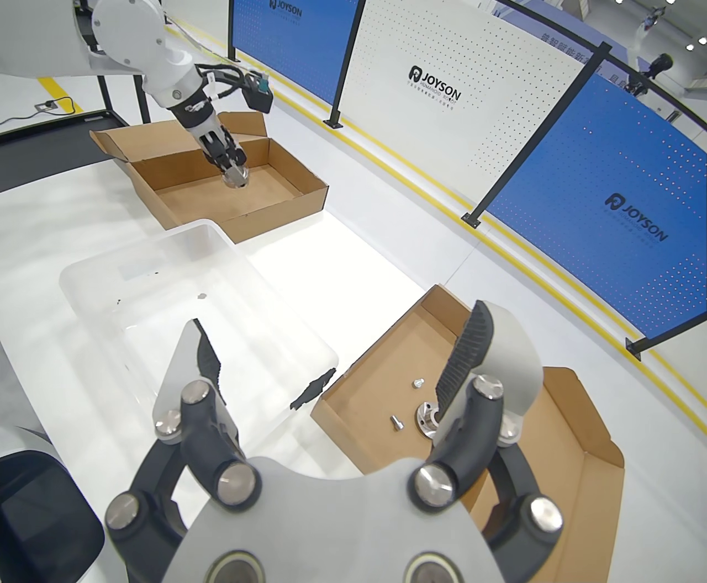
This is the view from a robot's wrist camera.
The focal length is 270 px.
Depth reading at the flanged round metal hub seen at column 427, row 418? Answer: It's roughly 0.40 m from the lens.
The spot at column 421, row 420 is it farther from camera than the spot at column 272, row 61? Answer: no
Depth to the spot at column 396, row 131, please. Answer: 1.96 m or so.
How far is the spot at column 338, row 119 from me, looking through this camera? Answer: It's roughly 2.21 m from the lens.
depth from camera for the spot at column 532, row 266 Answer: Maybe 1.78 m.
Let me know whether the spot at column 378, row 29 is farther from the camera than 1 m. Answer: yes
